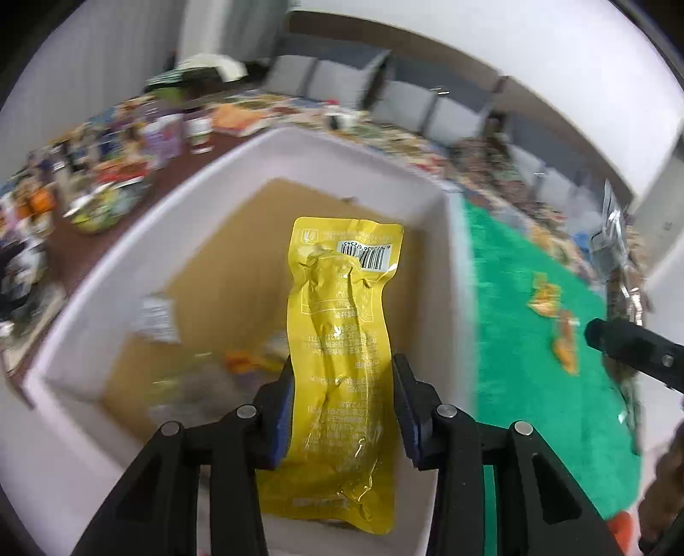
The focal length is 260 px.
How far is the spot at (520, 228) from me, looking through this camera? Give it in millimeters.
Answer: approximately 822 mm
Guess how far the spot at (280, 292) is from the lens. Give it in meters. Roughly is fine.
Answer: approximately 0.30 m
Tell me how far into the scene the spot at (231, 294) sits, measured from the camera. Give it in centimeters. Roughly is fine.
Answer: approximately 28 cm
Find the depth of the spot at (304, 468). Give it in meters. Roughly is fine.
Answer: approximately 0.10 m
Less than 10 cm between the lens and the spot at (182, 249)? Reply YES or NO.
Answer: NO
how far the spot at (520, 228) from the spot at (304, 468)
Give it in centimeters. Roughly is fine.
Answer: approximately 105 cm
